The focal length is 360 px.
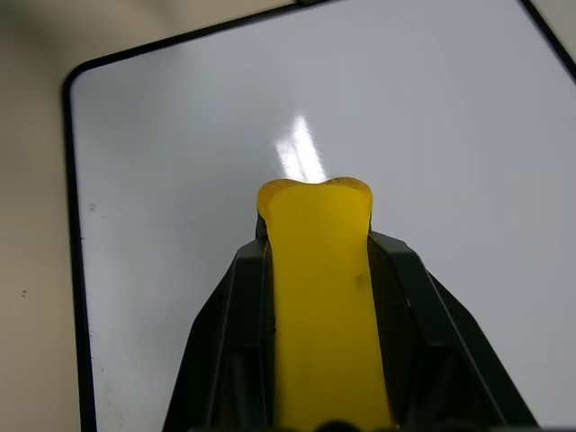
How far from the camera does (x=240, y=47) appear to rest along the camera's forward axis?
15.3cm

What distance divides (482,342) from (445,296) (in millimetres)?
10

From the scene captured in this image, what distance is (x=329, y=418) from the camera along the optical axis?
0.071 meters

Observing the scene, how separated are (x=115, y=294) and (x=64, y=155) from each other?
2.75 inches

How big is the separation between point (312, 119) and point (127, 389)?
11.7 centimetres

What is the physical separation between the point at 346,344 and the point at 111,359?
8.5cm

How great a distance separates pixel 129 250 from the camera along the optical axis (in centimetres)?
12.8

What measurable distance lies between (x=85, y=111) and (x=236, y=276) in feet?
0.391

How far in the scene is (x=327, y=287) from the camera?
84 mm

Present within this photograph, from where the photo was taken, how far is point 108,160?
0.458 ft

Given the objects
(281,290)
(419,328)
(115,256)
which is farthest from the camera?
(115,256)

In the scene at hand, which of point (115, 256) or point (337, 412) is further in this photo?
point (115, 256)

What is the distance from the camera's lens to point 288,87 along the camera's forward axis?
14.7 centimetres

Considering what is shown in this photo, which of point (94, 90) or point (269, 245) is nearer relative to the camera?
point (269, 245)

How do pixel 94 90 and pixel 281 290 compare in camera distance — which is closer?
pixel 281 290

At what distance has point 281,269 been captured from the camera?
86 millimetres

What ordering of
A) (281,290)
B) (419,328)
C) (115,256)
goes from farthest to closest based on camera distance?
1. (115,256)
2. (281,290)
3. (419,328)

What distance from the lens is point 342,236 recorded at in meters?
0.091

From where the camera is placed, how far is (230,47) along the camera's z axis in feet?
0.503

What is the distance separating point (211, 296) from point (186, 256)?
5.8cm

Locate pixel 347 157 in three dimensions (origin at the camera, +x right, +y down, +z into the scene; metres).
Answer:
(0.025, -0.023, 0.137)

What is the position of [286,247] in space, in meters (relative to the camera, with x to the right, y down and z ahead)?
(0.001, 0.008, 0.089)

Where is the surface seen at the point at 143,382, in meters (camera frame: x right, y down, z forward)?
(-0.046, 0.055, 0.115)
